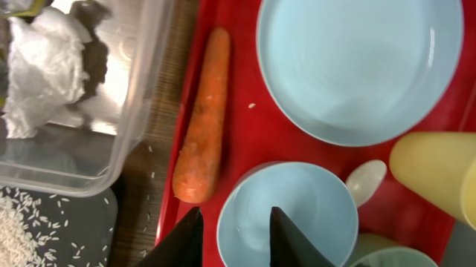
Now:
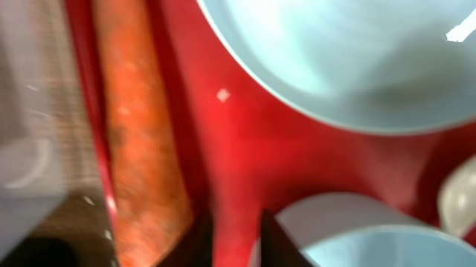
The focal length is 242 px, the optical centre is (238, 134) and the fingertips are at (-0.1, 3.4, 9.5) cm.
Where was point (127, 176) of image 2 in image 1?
[200, 131]
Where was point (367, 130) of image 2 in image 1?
[319, 138]
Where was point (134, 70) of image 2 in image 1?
[220, 80]
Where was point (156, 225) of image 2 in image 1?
[207, 161]
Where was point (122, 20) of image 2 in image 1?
[220, 56]
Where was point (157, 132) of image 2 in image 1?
[221, 113]
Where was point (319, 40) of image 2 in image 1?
[306, 92]
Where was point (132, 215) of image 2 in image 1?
[196, 152]
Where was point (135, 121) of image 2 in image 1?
[213, 104]
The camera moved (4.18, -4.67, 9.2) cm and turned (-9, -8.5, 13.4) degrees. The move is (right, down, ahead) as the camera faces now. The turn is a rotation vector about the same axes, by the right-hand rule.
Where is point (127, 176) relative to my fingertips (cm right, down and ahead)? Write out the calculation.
In image 1: (200, 131)
Lens distortion: small
Corrected for the turn = (200, 131) rotated by (9, 8.5, -13.4) degrees = (232, 98)
Parallax in x = 232 - 127 = 105 px
Pixels from centre = 232 - 238 = -6 px
Depth = (focal length * move right - pixels from centre * move ahead) / parallax = (242 * 4.18 - (-6) * 9.2) / 105 = (1011.56 - (-55.2)) / 105 = 1066.76 / 105 = 10.2 cm
Right of the camera = (x - centre x) * depth / focal length = (127 - 238) * 10.2 / 242 = -4.7 cm
Down from the camera = (y - centre y) * depth / focal length = (176 - 134) * 10.2 / 242 = 1.8 cm
Offset = (right, down, depth) - fingertips = (-4.7, 1.8, 10.2) - (-0.1, 3.4, 9.5) = (-4.6, -1.6, 0.7) cm
Between the fingers? maybe
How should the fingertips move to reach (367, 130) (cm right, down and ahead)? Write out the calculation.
In image 1: (319, 138)
Lens distortion: small
Corrected for the turn = (319, 138) rotated by (9, 8.5, -13.4) degrees = (357, 74)
Parallax in y = 74 - 130 = -56 px
Pixels from centre = 74 - 134 = -60 px
Depth = (focal length * move down - pixels from centre * move ahead) / parallax = (242 * (-4.67) - (-60) * 9.2) / (-56) = (-1130.14 - (-552)) / (-56) = -578.14 / (-56) = 10.3 cm
Right of the camera = (x - centre x) * depth / focal length = (367 - 238) * 10.3 / 242 = 5.5 cm
Down from the camera = (y - centre y) * depth / focal length = (130 - 134) * 10.3 / 242 = -0.2 cm
Offset = (right, down, depth) - fingertips = (5.5, -0.2, 10.3) - (-0.1, 3.4, 9.5) = (5.6, -3.6, 0.8) cm
Between the fingers? no
